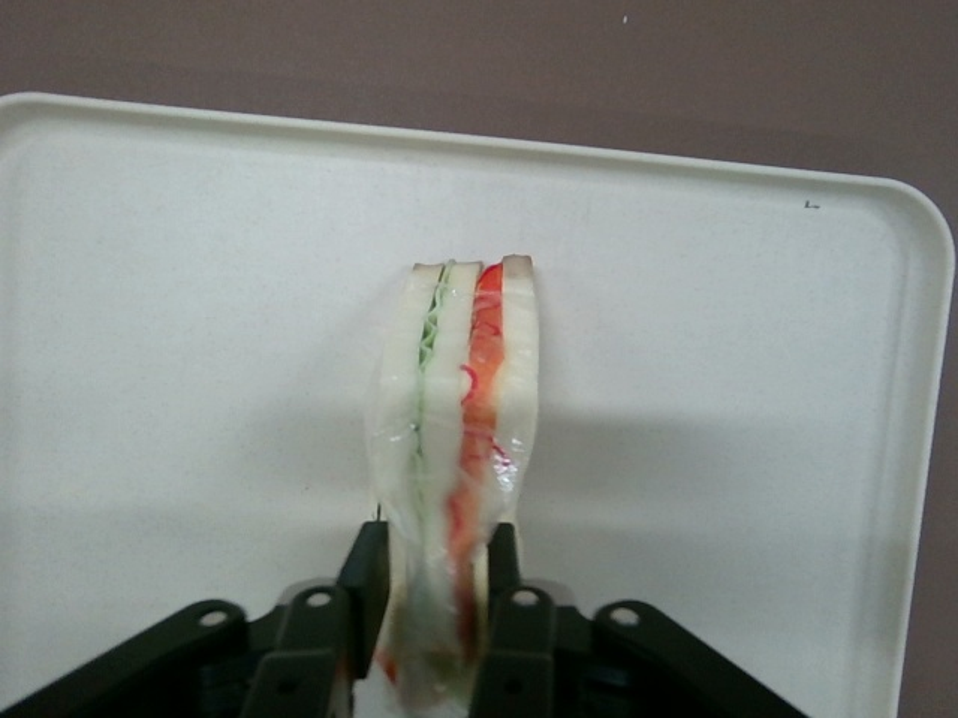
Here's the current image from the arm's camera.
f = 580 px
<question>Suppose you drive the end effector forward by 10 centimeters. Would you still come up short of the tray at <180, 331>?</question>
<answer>nope</answer>
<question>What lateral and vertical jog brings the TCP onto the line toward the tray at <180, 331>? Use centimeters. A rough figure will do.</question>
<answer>Translate 10 centimeters left and 6 centimeters up.</answer>
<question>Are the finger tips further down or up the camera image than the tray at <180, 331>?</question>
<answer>In the camera image, the finger tips appear further down.</answer>
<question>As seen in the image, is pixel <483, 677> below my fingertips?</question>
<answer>Yep.</answer>
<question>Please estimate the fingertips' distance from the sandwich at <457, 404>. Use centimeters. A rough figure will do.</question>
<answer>roughly 5 centimeters</answer>
